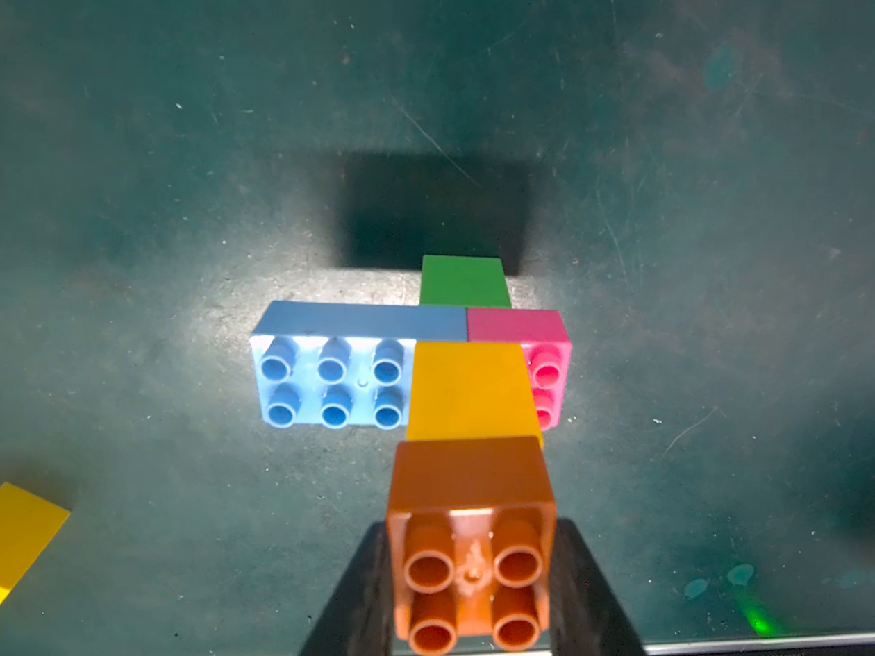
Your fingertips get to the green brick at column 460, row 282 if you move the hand 0.0 inches right, 0.6 inches up and 3.4 inches forward.
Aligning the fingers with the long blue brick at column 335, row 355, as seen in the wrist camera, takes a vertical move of 0.4 inches up.
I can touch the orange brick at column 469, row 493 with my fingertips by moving 0.1 inches right, 0.6 inches up and 0.0 inches back.
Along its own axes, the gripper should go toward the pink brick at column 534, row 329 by 0.9 inches right and 0.6 inches up.
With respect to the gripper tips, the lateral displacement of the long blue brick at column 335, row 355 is 1.4 inches left.
